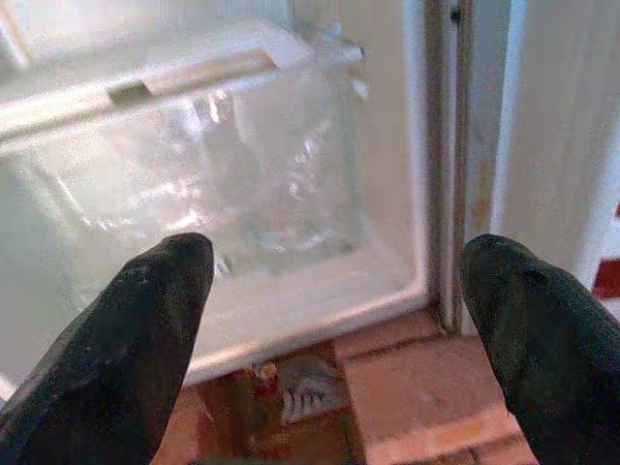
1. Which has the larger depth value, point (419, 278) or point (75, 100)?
point (419, 278)
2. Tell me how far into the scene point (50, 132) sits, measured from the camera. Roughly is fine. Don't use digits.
thirty-one centimetres
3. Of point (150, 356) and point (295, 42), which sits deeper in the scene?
point (295, 42)
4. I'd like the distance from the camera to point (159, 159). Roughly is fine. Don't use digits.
thirty-six centimetres
